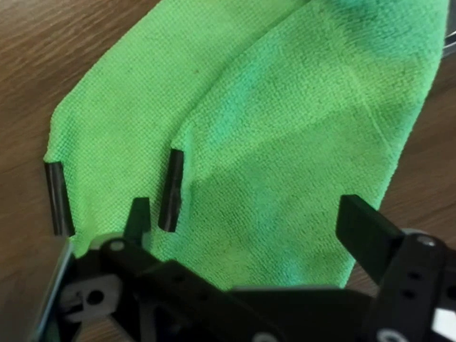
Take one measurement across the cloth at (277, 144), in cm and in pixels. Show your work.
Physical size ~ 20.1 cm
Edge pixels: (48, 144), (403, 144)
Size in pixels = 403 - 48 = 355 px
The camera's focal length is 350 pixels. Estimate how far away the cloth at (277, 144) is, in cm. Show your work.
Depth = focal length * physical size / size in pixels = 350 * 20.1 / 355 = 19.8 cm
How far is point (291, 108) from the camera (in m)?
0.193
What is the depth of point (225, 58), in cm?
18.0
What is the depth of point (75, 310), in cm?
10.5
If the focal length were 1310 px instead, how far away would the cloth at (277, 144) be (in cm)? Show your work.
Depth = focal length * physical size / size in pixels = 1310 * 20.1 / 355 = 74.2 cm
